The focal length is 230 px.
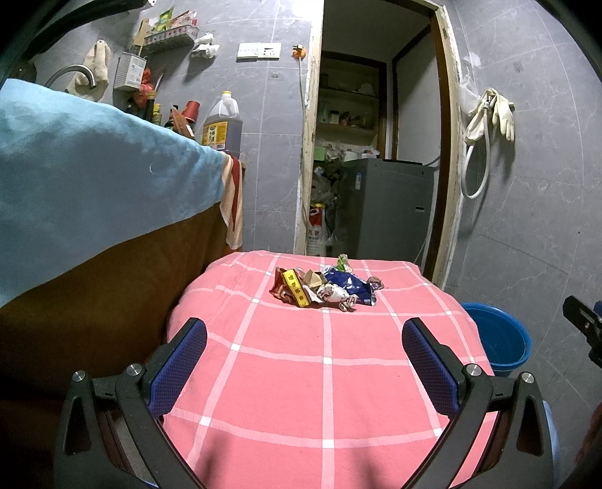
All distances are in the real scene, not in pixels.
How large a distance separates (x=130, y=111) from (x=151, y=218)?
714mm

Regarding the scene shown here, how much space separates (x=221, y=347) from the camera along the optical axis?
0.775 feet

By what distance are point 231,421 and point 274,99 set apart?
927mm

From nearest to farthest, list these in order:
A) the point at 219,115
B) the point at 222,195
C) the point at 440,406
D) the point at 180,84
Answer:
the point at 440,406, the point at 222,195, the point at 219,115, the point at 180,84

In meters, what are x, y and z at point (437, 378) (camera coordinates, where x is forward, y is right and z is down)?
(0.068, 0.052, 0.048)

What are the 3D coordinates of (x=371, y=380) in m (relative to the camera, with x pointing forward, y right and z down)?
(0.211, 0.074, 0.135)

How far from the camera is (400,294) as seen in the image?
1.341ft

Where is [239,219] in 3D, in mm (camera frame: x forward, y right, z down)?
(714, -200, -109)

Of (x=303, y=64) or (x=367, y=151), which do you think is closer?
(x=303, y=64)

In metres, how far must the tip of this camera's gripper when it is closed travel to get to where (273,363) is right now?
0.13

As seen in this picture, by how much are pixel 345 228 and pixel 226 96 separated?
112.9 centimetres

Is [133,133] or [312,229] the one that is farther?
[312,229]

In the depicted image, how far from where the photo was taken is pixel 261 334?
271mm

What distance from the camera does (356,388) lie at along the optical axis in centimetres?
20.1

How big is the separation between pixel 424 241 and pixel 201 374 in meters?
1.46

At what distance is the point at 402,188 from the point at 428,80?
3.054 feet

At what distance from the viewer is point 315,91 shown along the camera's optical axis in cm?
74.6

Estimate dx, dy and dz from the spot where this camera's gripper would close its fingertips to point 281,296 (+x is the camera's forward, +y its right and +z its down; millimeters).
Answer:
(229, -32, 34)

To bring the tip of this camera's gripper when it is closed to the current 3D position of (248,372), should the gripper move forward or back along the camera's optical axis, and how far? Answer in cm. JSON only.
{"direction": "forward", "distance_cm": 8.1}

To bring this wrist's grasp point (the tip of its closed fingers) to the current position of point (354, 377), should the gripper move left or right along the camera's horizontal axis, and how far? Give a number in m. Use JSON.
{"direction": "right", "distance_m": 0.055}

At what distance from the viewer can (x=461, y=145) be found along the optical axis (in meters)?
0.80

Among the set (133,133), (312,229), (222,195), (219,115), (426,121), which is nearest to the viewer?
(133,133)

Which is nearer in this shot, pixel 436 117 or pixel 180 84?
pixel 180 84

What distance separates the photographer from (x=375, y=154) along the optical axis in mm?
1954

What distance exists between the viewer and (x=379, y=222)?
127.6 cm

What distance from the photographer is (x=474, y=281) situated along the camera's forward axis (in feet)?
2.89

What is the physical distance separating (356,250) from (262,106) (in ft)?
3.04
